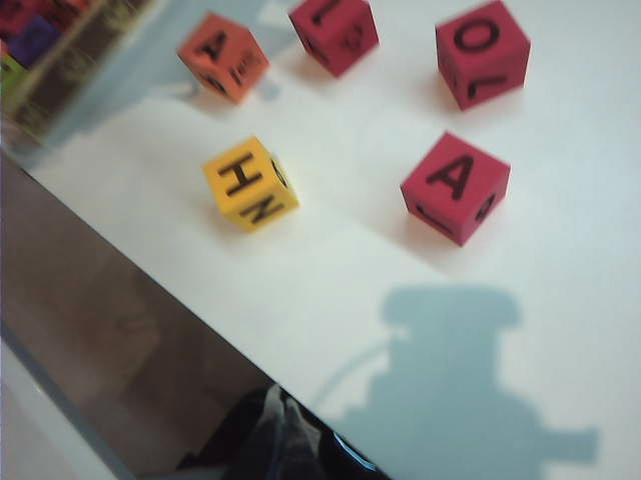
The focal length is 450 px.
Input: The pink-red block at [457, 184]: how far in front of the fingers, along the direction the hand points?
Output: 0.211m
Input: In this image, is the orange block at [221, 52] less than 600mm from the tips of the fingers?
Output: yes
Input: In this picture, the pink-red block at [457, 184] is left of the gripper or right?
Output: right
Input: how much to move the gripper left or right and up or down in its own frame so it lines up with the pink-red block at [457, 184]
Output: 0.090m right, 0.043m down
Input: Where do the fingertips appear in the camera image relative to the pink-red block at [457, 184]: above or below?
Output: below
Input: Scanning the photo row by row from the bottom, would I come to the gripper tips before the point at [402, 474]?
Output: no
